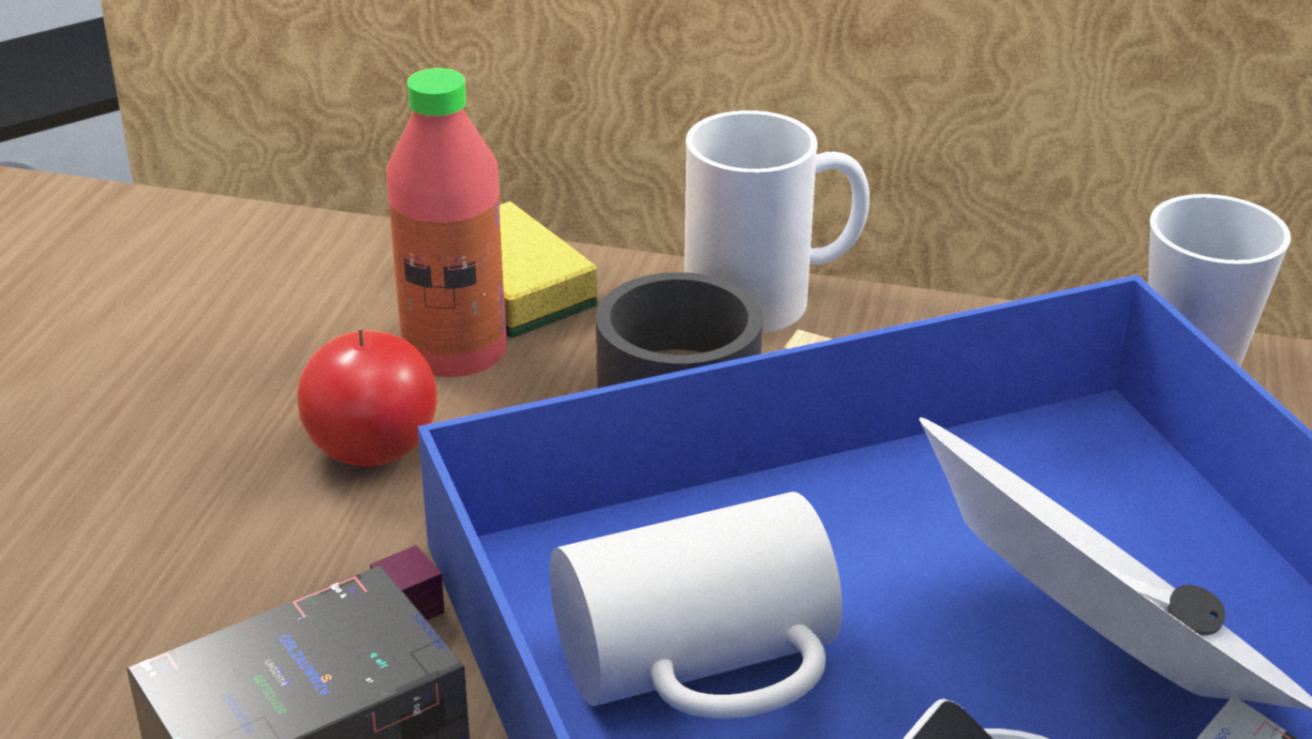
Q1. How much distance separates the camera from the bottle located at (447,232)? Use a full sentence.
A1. The z-distance from the camera to the bottle located at (447,232) is 99.0 centimeters.

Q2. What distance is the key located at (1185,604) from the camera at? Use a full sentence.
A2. Looking through the camera, the key located at (1185,604) is about 85.1 centimeters away.

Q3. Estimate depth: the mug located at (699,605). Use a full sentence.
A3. Seen from the camera, the mug located at (699,605) lies at a depth of 79.7 centimeters.

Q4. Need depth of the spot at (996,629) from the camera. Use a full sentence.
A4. The spot at (996,629) appears at a camera distance of 87.0 centimeters.

